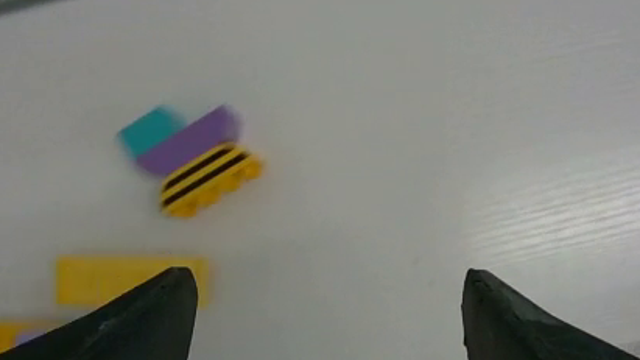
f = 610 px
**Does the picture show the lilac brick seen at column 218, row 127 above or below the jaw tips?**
Above

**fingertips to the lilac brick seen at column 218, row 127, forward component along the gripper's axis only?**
Around 7.0 in

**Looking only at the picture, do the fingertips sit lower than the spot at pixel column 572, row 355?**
No

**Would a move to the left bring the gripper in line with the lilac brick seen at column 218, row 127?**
Yes

